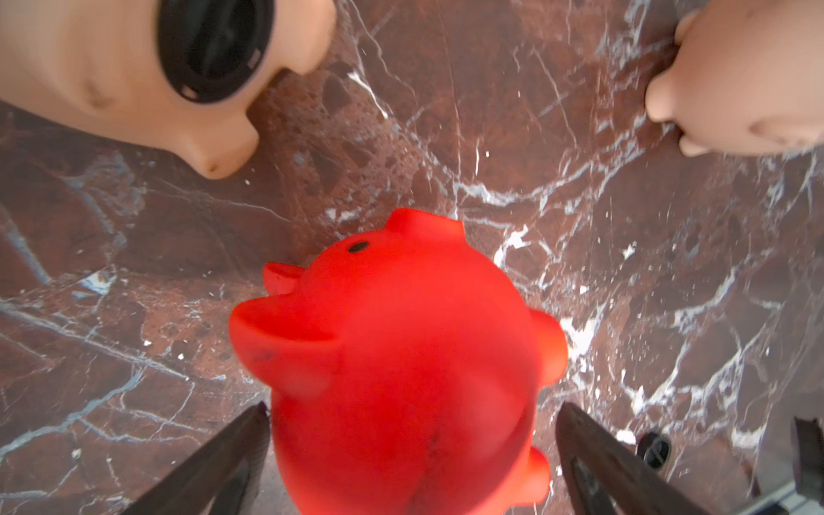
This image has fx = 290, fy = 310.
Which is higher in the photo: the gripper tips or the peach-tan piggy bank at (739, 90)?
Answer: the peach-tan piggy bank at (739, 90)
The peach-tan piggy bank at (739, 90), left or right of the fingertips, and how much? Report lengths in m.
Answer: 0.19 m right
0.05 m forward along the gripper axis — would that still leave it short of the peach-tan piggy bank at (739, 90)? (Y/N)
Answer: Y
